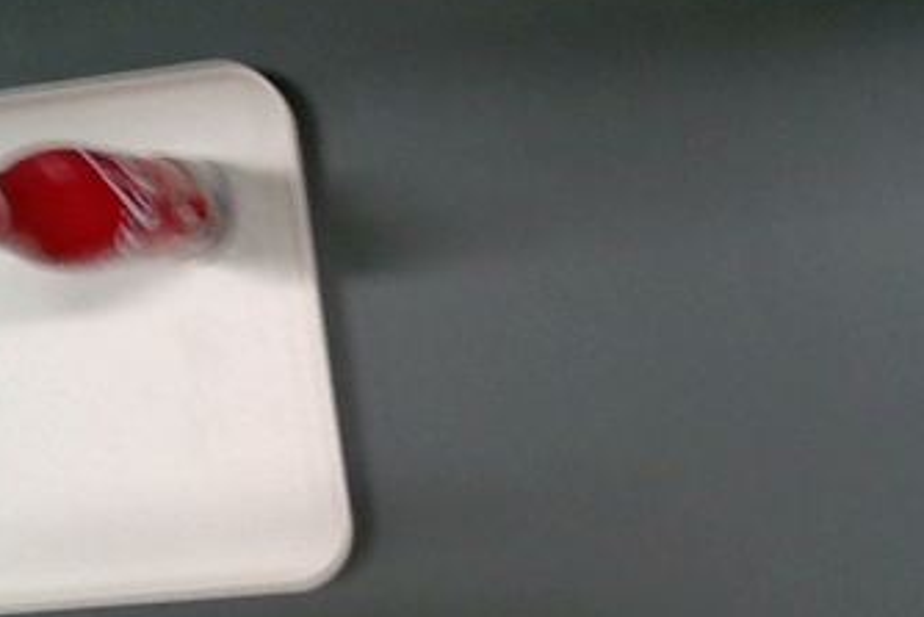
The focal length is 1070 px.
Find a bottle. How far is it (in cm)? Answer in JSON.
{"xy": [70, 206], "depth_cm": 40.7}
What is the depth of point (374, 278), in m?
0.531
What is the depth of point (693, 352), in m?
0.527
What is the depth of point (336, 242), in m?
0.530
